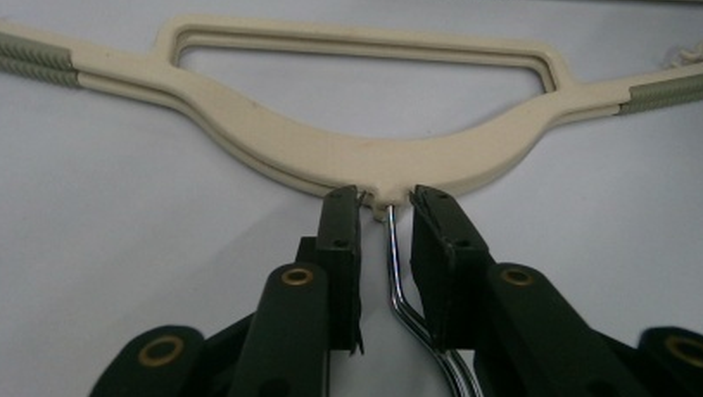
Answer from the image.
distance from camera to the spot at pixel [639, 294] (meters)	0.118
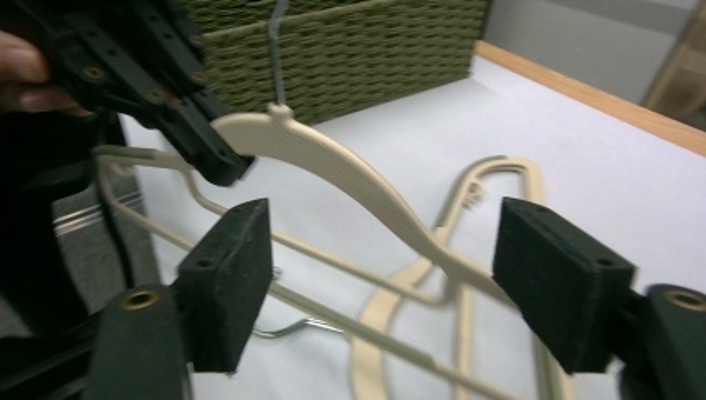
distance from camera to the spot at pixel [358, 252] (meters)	0.285
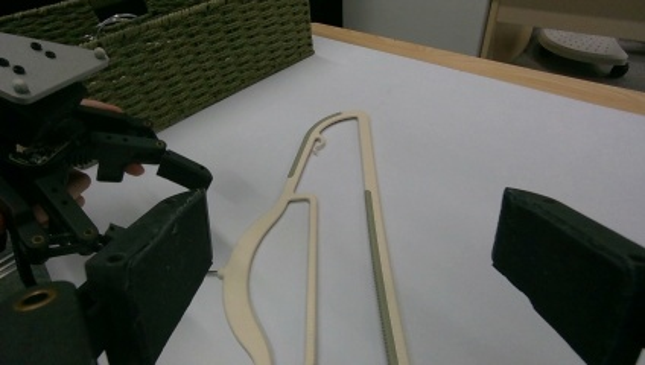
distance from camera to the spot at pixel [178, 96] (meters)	0.416
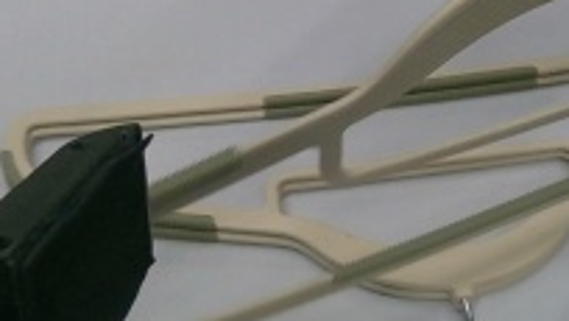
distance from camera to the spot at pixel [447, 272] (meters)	0.255
